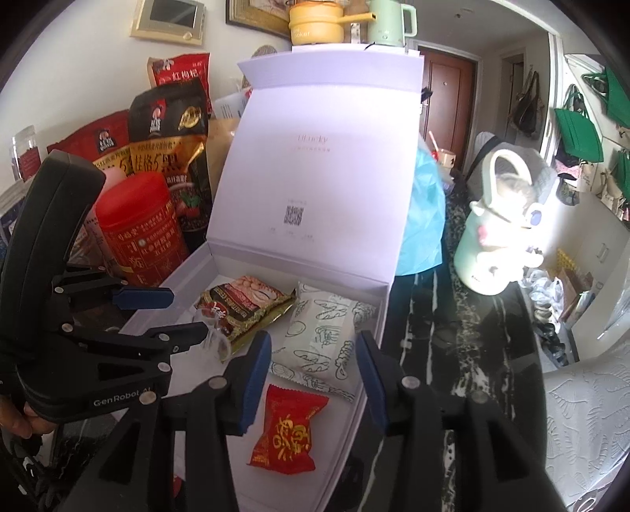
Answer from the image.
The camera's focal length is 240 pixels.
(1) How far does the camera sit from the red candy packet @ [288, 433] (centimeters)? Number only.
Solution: 14.7
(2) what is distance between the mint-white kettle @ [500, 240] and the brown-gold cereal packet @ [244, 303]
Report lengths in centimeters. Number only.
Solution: 29.7
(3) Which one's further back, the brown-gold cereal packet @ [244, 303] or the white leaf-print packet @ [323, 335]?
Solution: brown-gold cereal packet
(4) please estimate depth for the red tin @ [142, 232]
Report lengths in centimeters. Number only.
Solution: 21.6
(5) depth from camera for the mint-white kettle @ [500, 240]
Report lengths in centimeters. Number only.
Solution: 21.9
